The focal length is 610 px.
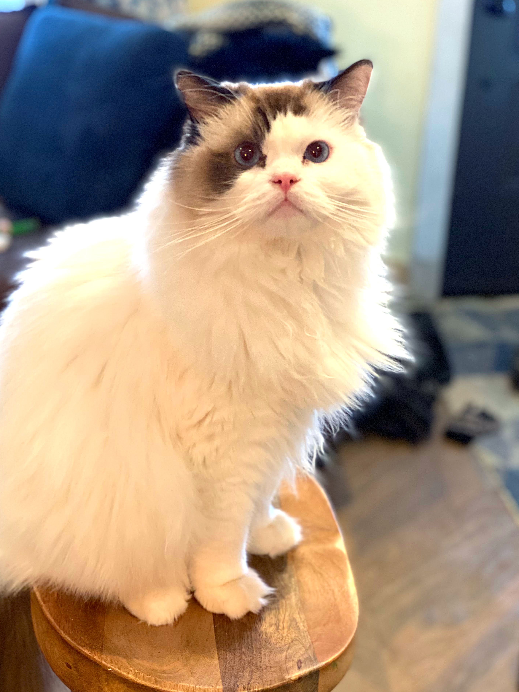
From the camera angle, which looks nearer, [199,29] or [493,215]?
[199,29]

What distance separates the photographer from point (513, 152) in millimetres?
2915

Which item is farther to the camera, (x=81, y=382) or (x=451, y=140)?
(x=451, y=140)

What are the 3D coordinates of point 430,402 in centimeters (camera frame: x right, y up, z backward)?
(64, -21, -227)

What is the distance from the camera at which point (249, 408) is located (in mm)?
735

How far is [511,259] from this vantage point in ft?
10.3

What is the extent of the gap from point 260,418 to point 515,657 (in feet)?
3.78

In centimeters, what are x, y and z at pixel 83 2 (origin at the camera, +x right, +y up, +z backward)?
(-67, 131, -232)

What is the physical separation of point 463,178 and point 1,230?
6.97ft

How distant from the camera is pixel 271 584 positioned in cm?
85

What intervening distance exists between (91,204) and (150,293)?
114 centimetres

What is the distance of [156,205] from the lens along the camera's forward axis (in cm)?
72

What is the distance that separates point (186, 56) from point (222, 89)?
47.5 inches

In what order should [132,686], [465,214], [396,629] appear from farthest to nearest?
[465,214], [396,629], [132,686]

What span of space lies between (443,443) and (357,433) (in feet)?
1.02

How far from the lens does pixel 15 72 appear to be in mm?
2066

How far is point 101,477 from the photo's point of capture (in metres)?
0.73

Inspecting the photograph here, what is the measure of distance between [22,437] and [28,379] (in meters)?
0.07

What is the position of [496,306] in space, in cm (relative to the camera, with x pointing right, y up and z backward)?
(122, 20, -312)

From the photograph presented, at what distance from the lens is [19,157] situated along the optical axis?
6.40 feet

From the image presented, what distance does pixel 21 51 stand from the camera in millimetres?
2108

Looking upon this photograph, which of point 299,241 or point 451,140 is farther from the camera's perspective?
point 451,140

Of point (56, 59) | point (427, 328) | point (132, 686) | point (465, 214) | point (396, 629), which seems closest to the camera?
point (132, 686)
